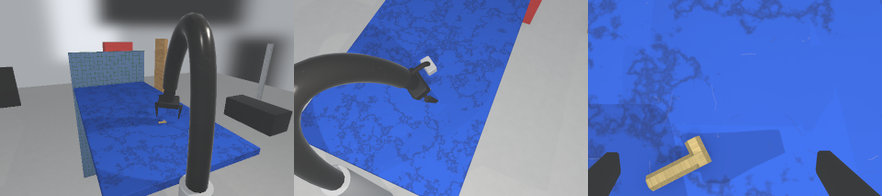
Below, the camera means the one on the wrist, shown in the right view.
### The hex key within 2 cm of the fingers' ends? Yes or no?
No.

